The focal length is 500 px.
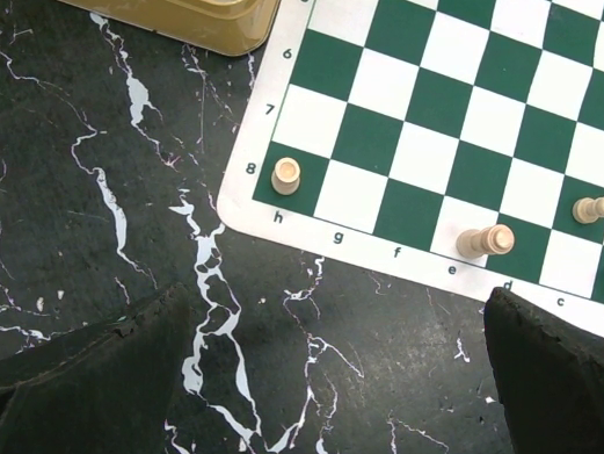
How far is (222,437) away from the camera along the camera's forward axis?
28.7 centimetres

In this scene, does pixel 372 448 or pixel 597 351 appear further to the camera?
pixel 372 448

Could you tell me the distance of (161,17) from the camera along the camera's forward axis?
0.922ft

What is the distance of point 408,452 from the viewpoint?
29.2 cm

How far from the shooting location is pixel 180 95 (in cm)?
30.2

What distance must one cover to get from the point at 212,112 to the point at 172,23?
2.02 inches

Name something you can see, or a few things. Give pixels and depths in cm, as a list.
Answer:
- board [510,81]: 31.3 cm
- tan box [151,0]: 26.4 cm

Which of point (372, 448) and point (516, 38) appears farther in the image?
point (516, 38)

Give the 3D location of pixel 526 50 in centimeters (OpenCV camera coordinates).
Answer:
(14.6, -11.5, 31.6)

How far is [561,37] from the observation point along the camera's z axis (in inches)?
12.52

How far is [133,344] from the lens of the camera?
11.3 centimetres

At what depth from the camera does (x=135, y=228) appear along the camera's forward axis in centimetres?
29.4

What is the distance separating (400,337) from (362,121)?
13.3 centimetres

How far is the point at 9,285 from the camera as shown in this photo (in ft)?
0.94

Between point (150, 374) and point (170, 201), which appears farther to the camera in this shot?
point (170, 201)

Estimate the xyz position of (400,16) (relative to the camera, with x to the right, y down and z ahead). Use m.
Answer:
(0.062, -0.132, 0.313)

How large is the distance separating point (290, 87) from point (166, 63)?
0.242 ft

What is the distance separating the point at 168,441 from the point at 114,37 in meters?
0.23
